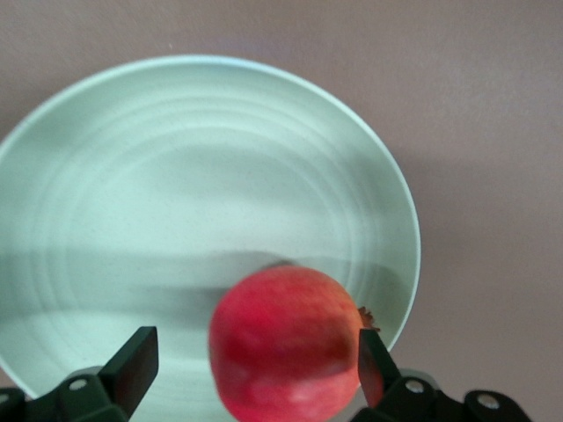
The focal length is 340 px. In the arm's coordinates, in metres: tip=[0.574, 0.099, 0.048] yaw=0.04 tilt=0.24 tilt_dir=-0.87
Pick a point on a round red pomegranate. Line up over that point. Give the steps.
Round red pomegranate: at (286, 343)
Going straight down, the gripper lands at: (261, 336)
Gap right in the picture ≈ 0.009 m
Gap up in the picture ≈ 0.011 m, ignoring height (the point only appears below the landing spot because of the viewpoint)
Picture right, in the arm's axes = (cos(yaw), sin(yaw)) = (cos(0.04), sin(0.04)) = (0.999, 0.040)
Picture up, in the arm's axes = (-sin(yaw), cos(yaw)) = (-0.040, 0.999)
Move = gap right × picture right + gap up × picture up = 0.009 × (0.999, 0.040) + 0.011 × (-0.040, 0.999) = (0.009, 0.011) m
New position = tip + move = (0.574, 0.099) + (0.009, 0.011) = (0.583, 0.110) m
Length of the move = √(0.009² + 0.011²) = 0.014 m
Already lined up (within 0.02 m)? 0.014 < 0.02, so yes
